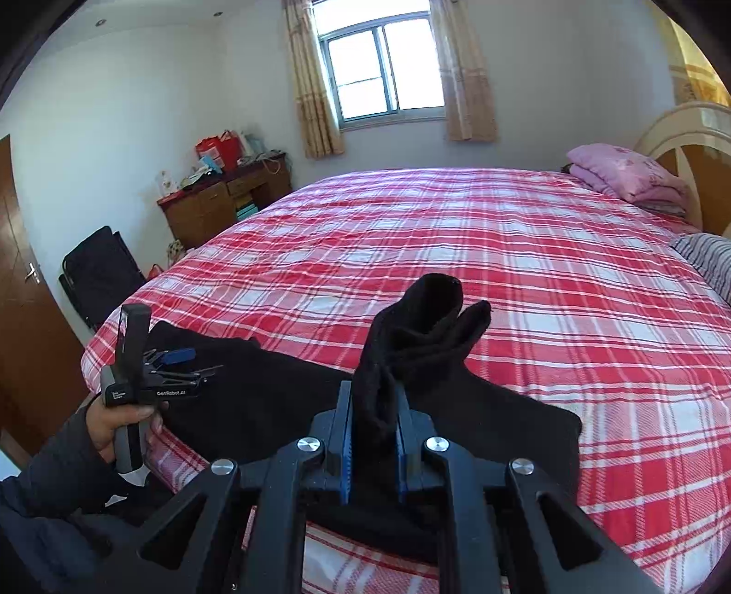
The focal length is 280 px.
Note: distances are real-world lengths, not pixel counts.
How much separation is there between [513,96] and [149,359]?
2.467 m

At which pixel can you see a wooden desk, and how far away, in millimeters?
(223, 205), 1927 millimeters

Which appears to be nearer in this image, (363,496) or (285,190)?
(363,496)

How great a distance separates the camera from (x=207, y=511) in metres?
0.046

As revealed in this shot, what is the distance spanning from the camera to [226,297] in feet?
1.754

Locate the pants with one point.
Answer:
[425,320]

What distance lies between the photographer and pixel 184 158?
1993 mm

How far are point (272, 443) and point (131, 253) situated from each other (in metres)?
2.380

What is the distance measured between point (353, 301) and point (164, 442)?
0.359 meters

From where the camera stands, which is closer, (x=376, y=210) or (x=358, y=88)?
(x=376, y=210)

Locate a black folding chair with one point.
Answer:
(98, 274)

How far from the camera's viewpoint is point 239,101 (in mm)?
2306

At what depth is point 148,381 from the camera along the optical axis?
235 mm

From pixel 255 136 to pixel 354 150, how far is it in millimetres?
1150

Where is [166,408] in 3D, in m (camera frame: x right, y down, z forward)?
(-0.280, 0.151, 0.301)

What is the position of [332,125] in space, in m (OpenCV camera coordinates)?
(-0.291, -1.511, 2.150)

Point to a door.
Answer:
[25, 320]

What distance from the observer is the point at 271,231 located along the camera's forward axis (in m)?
0.832

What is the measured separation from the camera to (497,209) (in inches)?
27.32

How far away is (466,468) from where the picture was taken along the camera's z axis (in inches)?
2.50

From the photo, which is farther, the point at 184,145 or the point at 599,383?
the point at 184,145
